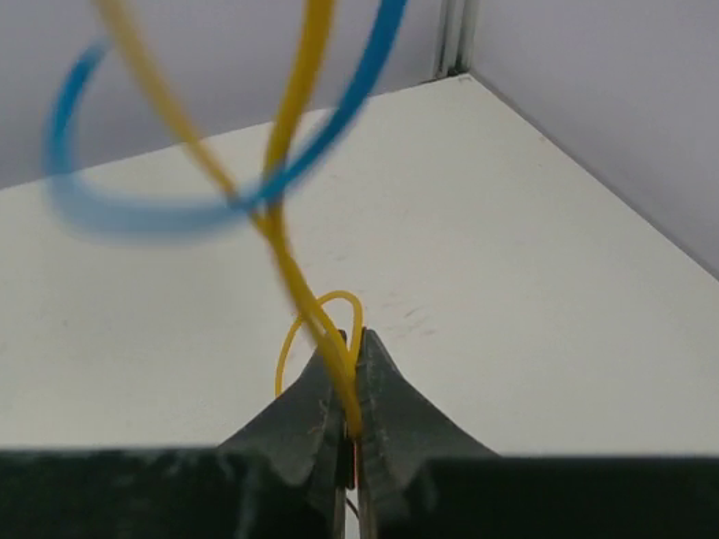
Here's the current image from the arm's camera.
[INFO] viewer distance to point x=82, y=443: 338 mm
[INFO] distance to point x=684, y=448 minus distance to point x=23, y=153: -190 mm
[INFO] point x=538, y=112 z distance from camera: 594 mm
